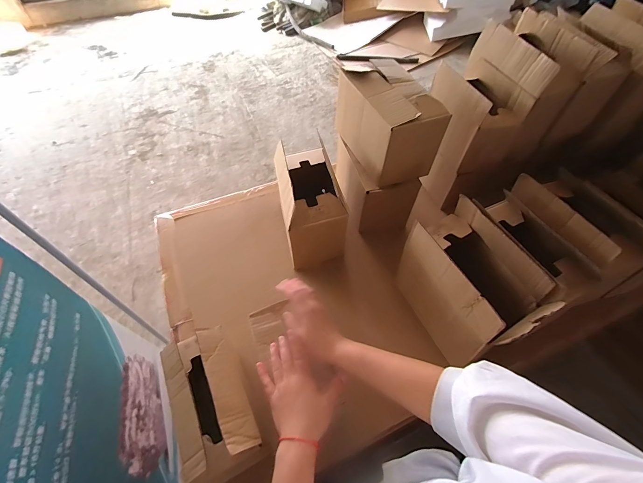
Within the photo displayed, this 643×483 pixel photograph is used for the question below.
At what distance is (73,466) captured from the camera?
25.66 inches

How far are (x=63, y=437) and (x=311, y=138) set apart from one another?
84.40 inches

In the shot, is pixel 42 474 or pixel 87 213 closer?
pixel 42 474

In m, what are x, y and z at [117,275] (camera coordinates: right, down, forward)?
(-1.027, 0.173, 1.564)

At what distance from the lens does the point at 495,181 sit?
2.604 ft

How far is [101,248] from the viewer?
179.4 centimetres

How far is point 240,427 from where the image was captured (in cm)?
43.2

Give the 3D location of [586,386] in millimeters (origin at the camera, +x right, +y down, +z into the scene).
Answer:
(1066, 583, 1252)

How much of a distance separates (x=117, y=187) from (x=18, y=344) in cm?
180.8

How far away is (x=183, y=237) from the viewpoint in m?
0.81

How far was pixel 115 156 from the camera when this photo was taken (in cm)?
232.6

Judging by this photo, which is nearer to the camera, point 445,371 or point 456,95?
point 445,371

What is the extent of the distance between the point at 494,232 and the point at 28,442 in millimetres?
925

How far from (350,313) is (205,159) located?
198.4 cm

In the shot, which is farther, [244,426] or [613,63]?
[613,63]

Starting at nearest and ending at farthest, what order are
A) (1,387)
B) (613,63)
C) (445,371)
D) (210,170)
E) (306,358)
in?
(445,371) < (306,358) < (1,387) < (613,63) < (210,170)

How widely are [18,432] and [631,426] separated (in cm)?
184.7

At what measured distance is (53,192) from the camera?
205.0cm

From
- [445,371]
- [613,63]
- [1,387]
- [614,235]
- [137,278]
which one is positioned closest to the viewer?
[445,371]

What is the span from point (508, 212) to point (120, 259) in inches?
74.66

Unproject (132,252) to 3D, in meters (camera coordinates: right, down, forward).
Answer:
(-1.094, 0.064, 1.803)

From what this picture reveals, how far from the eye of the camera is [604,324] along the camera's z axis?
0.80 meters

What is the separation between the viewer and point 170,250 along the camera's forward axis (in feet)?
2.56
